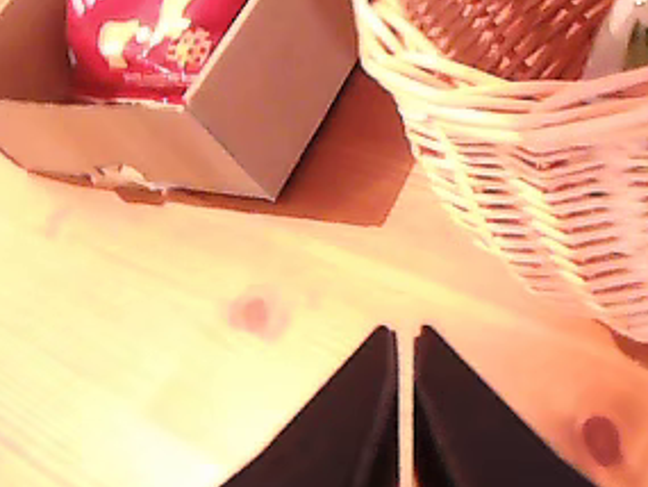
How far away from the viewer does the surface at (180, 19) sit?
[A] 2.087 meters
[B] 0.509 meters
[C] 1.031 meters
B
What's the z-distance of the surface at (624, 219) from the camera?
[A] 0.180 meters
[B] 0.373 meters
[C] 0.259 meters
C
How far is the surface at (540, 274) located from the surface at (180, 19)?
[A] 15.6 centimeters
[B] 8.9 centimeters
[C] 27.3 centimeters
C
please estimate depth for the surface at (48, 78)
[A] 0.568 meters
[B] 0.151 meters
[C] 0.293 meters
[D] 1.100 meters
A
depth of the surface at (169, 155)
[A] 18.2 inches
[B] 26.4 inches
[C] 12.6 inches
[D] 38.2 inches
A
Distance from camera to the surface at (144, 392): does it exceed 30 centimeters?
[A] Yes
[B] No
A
